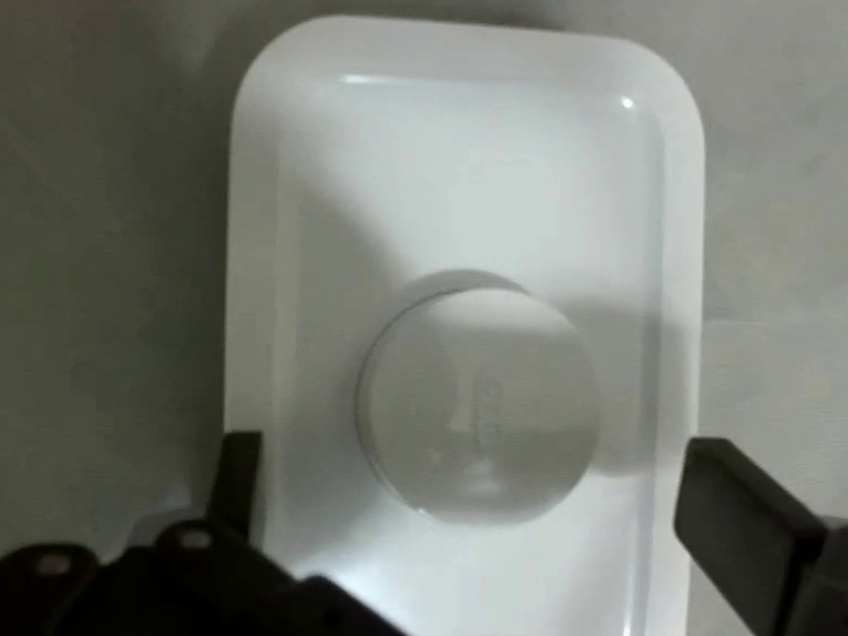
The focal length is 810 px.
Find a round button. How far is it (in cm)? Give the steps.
Pixel: (477, 391)
Edges: (357, 405), (598, 405)
Apparent size = 598 - 357 = 241 px
True size ≈ 5.0 cm
Depth = focal length × true size / apparent size = 810 × 5.0 / 241 = 16.8 cm
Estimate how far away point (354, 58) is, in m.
0.169
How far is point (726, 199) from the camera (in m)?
0.218
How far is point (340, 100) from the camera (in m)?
0.171
